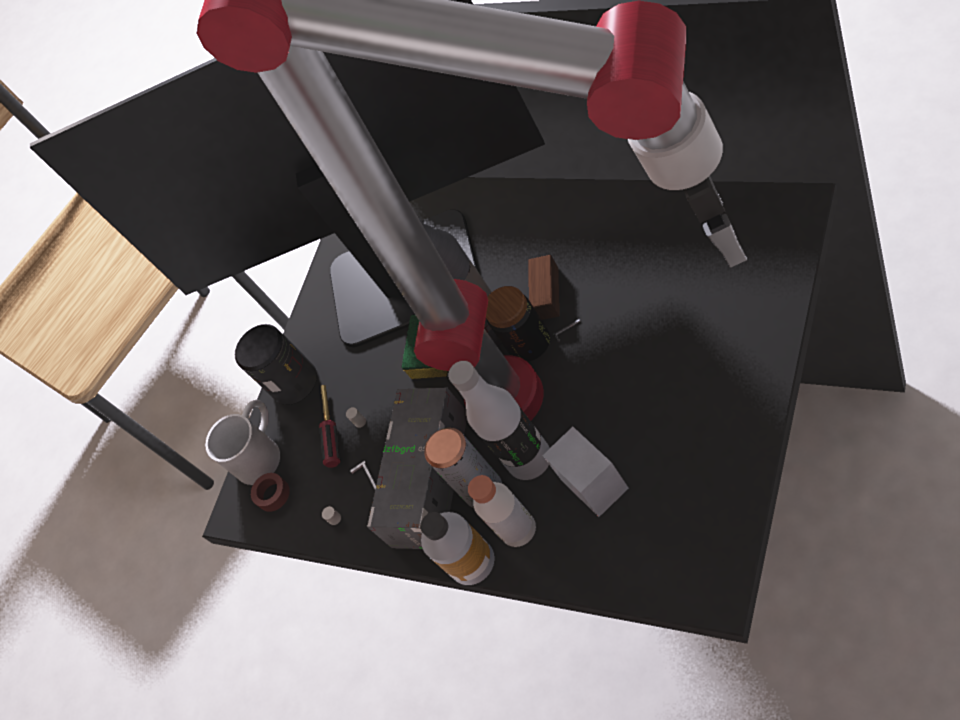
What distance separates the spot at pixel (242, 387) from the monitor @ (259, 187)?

1.32 m

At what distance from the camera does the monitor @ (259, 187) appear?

1.58 m

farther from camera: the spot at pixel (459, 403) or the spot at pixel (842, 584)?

the spot at pixel (842, 584)

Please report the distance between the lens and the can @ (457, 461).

1.45 m

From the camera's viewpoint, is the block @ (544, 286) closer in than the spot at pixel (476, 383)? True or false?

false

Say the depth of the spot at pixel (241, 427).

1.71 m

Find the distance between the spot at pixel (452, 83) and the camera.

1.50 m

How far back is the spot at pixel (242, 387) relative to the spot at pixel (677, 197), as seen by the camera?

1.16 m

